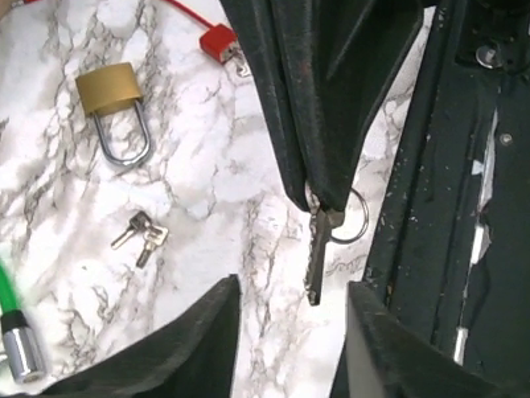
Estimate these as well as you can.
From the lens, the key at <140, 222> is about 46.4 centimetres away.
Side to side, the width of the brass padlock at <107, 90> is about 4.8 centimetres.
The distance from the camera to the brass padlock at <107, 90> is 49.9 centimetres.
